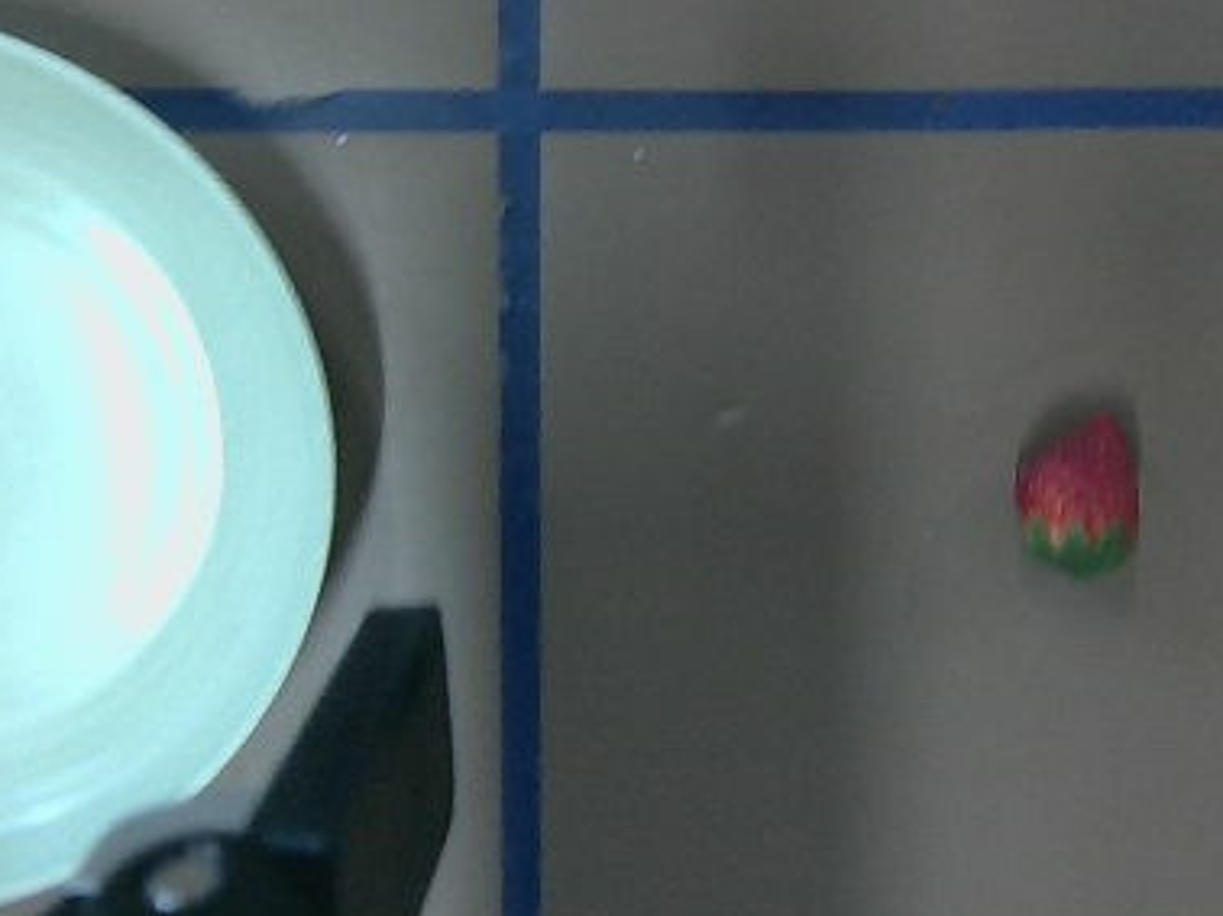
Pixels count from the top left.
The strawberry at 1075,490 stays put; if you carried the plate at 33,425 there, would you move it right or left across the image? -> right
width of the strawberry at 1075,490 more than 0.058m? (yes/no) -> no
